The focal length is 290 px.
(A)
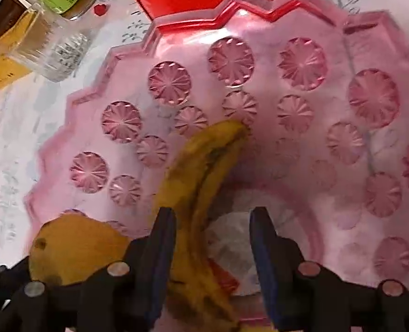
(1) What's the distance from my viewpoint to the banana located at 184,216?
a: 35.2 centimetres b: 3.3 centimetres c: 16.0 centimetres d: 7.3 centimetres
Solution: c
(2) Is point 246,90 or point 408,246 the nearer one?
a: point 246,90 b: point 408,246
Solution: b
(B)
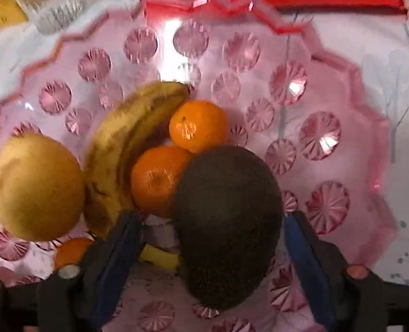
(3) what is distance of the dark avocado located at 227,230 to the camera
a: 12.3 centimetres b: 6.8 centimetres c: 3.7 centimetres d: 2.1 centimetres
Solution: a
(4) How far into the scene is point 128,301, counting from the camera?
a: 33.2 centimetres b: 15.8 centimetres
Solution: b
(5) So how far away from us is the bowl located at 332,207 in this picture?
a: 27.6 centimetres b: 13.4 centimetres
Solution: b
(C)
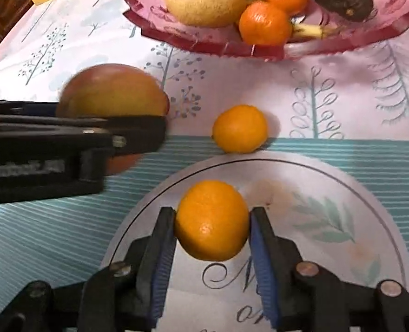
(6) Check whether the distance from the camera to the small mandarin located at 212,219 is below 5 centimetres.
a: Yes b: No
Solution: b
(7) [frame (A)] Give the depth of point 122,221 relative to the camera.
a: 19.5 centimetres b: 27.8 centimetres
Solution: a
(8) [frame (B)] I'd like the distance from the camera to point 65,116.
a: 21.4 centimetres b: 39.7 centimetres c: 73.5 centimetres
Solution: a
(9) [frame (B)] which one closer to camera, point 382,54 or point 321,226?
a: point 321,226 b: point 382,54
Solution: a
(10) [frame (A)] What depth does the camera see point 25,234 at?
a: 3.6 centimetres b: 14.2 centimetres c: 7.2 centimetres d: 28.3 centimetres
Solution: d
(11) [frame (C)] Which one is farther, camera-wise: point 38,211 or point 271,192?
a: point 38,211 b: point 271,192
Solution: a
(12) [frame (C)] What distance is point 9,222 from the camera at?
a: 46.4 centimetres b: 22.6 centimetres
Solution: b
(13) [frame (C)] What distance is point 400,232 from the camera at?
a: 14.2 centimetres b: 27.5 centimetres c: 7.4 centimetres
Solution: a
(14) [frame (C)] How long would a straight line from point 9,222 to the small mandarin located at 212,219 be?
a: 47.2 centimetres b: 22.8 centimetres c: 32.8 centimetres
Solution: b
